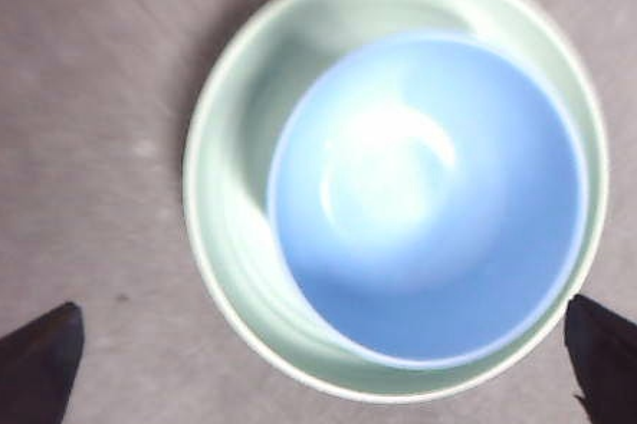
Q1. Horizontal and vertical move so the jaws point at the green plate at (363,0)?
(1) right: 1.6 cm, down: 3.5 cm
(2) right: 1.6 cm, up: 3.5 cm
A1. 2

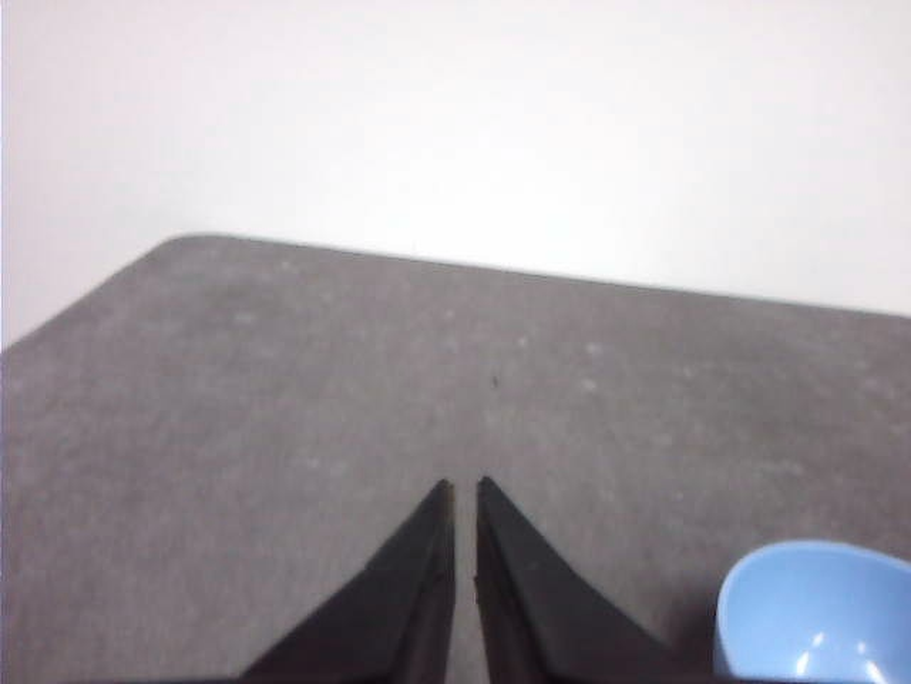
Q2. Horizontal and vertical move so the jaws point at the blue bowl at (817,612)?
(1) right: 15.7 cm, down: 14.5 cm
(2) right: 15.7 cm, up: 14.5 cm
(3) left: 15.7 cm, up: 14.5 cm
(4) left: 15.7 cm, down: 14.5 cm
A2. 1

